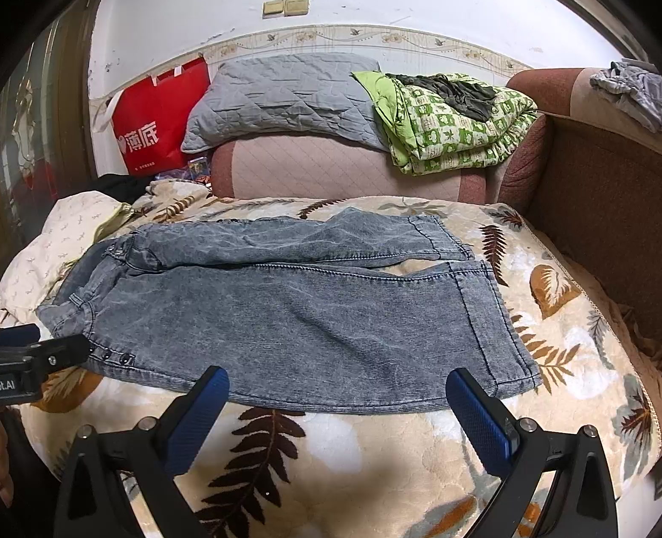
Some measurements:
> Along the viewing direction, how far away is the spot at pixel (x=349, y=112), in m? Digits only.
0.583
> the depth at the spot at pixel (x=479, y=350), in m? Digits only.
0.219
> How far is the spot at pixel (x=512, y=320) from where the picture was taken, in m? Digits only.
0.265
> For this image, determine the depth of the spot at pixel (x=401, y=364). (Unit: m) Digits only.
0.211
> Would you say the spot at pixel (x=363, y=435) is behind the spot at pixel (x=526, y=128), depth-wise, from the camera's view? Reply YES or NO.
NO
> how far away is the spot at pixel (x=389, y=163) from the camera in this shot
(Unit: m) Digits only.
0.628
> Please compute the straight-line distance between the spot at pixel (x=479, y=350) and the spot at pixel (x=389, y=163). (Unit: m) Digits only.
0.541
